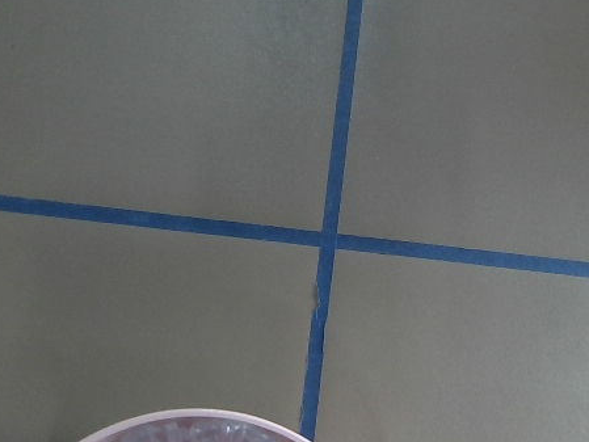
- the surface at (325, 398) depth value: 380 mm
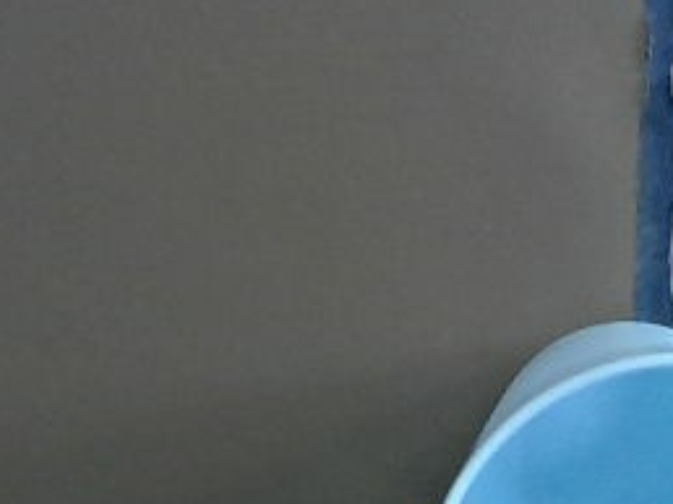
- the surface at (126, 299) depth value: 266 mm
